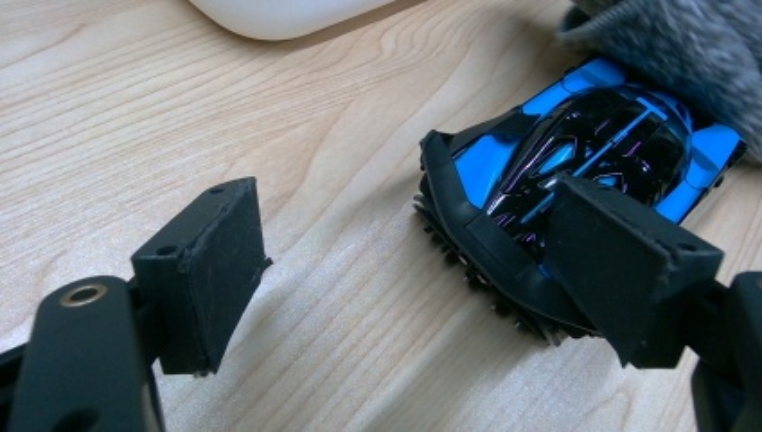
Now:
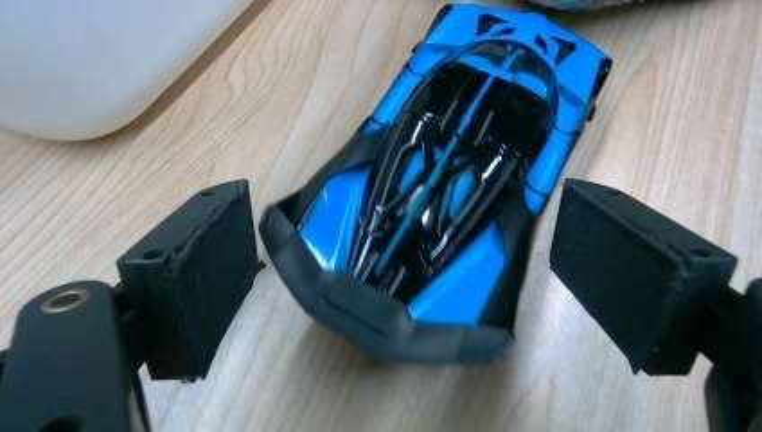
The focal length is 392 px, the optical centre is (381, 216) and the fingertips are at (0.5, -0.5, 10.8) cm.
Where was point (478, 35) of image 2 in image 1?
[626, 82]
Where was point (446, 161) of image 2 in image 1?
[595, 160]
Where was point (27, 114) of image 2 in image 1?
out of view
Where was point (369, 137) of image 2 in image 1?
[521, 118]
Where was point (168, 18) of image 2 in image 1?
out of view
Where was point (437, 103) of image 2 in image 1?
[595, 112]
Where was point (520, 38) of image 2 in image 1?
[663, 99]
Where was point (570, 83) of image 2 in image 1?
[705, 149]
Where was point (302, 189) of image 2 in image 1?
[457, 134]
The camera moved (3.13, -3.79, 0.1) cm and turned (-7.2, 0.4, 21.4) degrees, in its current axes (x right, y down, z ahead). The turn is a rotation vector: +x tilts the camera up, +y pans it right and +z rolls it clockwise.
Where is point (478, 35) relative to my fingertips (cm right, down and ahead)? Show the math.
Same point in image 1: (626, 82)
Lens distortion: small
Corrected for the turn = (626, 82) rotated by (7.2, -0.4, -21.4) degrees = (559, -61)
Disparity in y = -61 − 35 = -96 px
Pixels from centre = -61 − 216 = -277 px
Depth = (focal length × move down − pixels from centre × move ahead) / disparity = (392 × (-3.79) − (-277) × 0.1) / (-96) = (-1485.68 − (-27.7)) / (-96) = -1457.98 / (-96) = 15.2 cm
Right of the camera = (x − centre x) × depth / focal length = (478 − 381) × 15.2 / 392 = 3.8 cm
Down from the camera = (y − centre y) × depth / focal length = (35 − 216) × 15.2 / 392 = -7.0 cm
From the fingertips = (right, down, depth) − fingertips = (3.8, -7.0, 15.2) − (0.5, -0.5, 10.8) = (3.3, -6.5, 4.4) cm
Would closing now pinch that exact spot? no
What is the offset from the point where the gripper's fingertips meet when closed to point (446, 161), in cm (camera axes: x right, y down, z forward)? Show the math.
Same point in image 1: (595, 160)
Lens distortion: small
Corrected for the turn = (595, 160) rotated by (7.2, -0.4, -21.4) degrees = (554, 33)
Disparity in y = 33 − 161 = -128 px
Pixels from centre = 33 − 216 = -183 px
Depth = (focal length × move down − pixels from centre × move ahead) / disparity = (392 × (-3.79) − (-183) × 0.1) / (-128) = (-1485.68 − (-18.3)) / (-128) = -1467.38 / (-128) = 11.5 cm
Right of the camera = (x − centre x) × depth / focal length = (446 − 381) × 11.5 / 392 = 1.9 cm
Down from the camera = (y − centre y) × depth / focal length = (161 − 216) × 11.5 / 392 = -1.6 cm
From the fingertips = (right, down, depth) − fingertips = (1.9, -1.6, 11.5) − (0.5, -0.5, 10.8) = (1.4, -1.1, 0.7) cm
Would closing now pinch that exact spot? maybe
